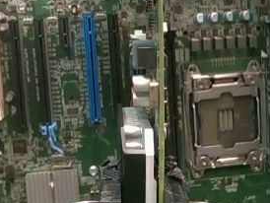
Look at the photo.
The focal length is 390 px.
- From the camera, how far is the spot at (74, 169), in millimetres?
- 345 millimetres
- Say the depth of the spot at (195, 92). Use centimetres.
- 34.2 centimetres
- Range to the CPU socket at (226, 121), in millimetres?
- 353 millimetres
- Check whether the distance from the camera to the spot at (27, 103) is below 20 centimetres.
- no
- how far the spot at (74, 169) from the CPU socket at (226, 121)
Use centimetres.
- 14.1 centimetres
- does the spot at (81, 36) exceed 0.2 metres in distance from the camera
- yes
